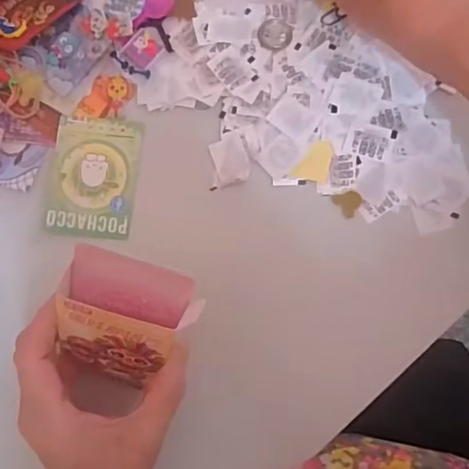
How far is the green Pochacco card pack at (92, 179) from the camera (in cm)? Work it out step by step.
Endpoints: (100, 119), (84, 237)
Actual size ≈ 8.5 cm
Size in pixels = √((100 − 84)² + (237 − 119)²) = 119 px
Focal length ≈ 530 px
Depth = focal length × actual size / size in pixels = 530 × 8.5 / 119 = 37.9 cm
